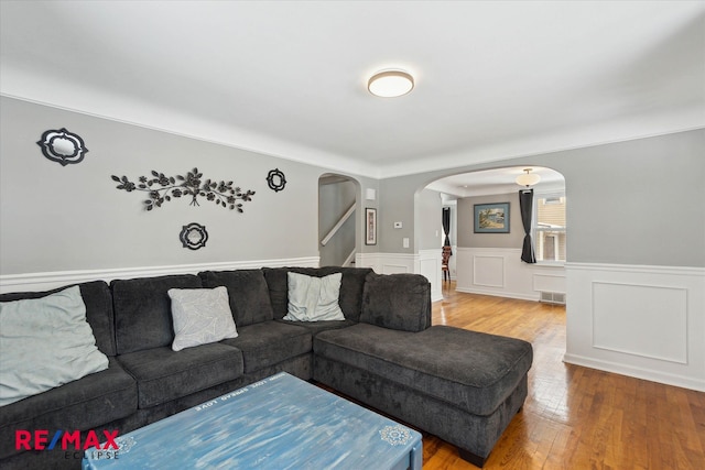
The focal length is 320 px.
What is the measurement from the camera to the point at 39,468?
1491 millimetres

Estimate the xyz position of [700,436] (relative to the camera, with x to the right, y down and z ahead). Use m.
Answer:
(2.19, 1.27, 2.02)

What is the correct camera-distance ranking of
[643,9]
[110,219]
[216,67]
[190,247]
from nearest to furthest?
[643,9], [216,67], [110,219], [190,247]

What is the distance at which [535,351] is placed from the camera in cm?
352

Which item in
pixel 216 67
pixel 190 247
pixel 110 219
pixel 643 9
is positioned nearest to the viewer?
pixel 643 9

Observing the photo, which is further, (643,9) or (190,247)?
(190,247)

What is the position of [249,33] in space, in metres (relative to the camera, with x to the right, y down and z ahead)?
(-0.55, -1.08, 1.73)

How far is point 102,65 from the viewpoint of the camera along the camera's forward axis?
2.06 metres

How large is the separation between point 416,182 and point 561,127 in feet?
6.10

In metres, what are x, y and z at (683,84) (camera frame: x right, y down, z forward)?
(2.37, -1.08, 2.30)

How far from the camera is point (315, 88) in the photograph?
236 centimetres

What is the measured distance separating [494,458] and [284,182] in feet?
10.3

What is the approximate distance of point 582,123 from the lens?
10.0ft

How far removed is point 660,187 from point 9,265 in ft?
16.6

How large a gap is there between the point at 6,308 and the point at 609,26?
3.50 metres

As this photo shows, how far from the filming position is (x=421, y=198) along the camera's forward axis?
580cm

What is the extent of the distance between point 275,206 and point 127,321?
186 cm

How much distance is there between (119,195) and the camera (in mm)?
2574

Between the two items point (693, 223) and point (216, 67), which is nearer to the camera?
point (216, 67)

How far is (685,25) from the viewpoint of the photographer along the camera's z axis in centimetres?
166

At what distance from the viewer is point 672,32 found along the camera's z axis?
1.71 metres

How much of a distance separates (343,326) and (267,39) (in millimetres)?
2203

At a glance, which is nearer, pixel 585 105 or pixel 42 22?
pixel 42 22
